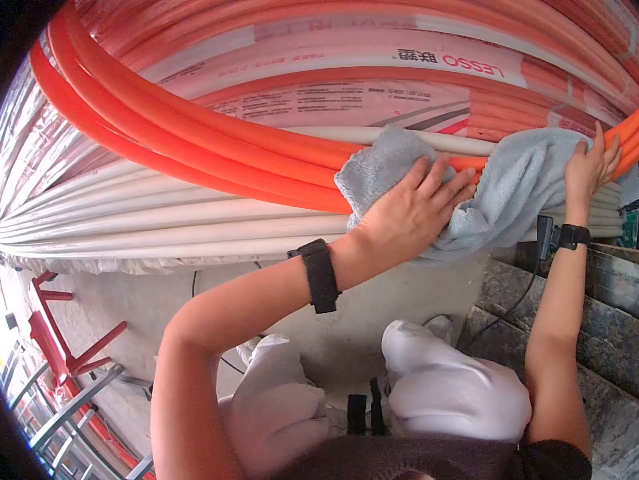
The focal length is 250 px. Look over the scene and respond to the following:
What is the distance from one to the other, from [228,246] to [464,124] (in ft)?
1.255

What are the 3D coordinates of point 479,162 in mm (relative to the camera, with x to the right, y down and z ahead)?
(203, -103, 258)

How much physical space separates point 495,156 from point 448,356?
268 mm

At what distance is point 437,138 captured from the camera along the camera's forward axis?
0.892ft

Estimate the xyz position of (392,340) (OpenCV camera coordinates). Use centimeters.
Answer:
(13.1, 18.6, 41.6)

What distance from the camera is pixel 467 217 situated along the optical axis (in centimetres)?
22.7

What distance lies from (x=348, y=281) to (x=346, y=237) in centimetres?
4.2

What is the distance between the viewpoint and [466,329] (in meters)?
0.486

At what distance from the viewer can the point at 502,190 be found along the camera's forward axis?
23.5cm

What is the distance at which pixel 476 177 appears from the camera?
255 millimetres

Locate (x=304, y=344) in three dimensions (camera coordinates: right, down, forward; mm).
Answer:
(-38, 233, 519)

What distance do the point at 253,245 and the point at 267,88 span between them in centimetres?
21.8

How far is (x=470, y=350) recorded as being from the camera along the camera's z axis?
459mm

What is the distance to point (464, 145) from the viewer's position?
10.50 inches

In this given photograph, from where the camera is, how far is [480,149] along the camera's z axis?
0.866 feet

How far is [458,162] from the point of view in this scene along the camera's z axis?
0.257 meters
